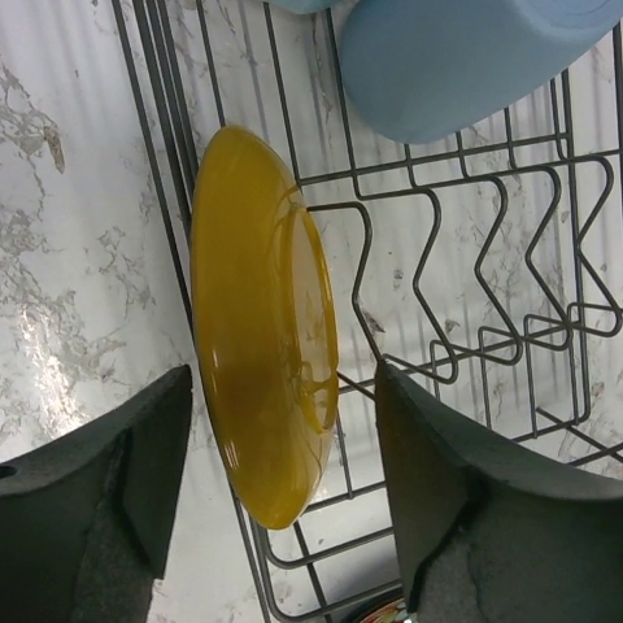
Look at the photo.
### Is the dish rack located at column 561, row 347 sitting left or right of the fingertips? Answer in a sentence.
Compared with the jaws, the dish rack is off to the right.

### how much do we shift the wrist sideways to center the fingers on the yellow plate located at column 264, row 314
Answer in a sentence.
Measured sideways from the fingers, the position of the yellow plate is 5mm left.

